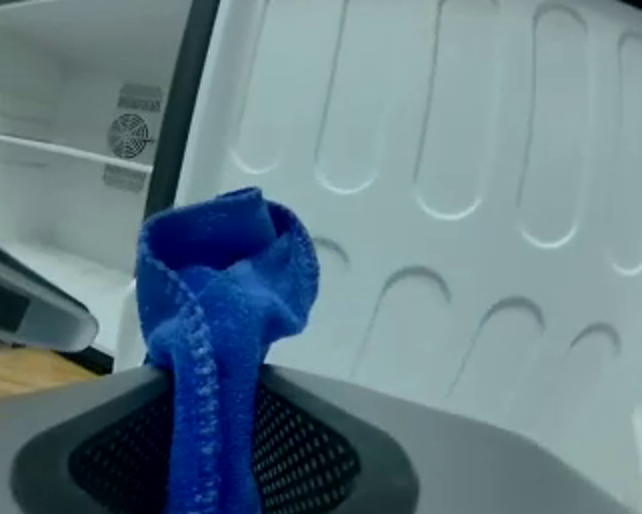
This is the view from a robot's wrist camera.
Input: Give me the depth of the surface at column 161, row 201. (in cm) Digits only.
Output: 20.2
Input: Give me the depth of the surface at column 255, row 413. (in cm) Digits only.
Output: 9.4
Input: Give me the depth of the surface at column 493, row 95. (in cm) Digits only.
Output: 16.4
Input: Give me the depth of the surface at column 403, row 369. (in cm) Digits only.
Output: 19.8
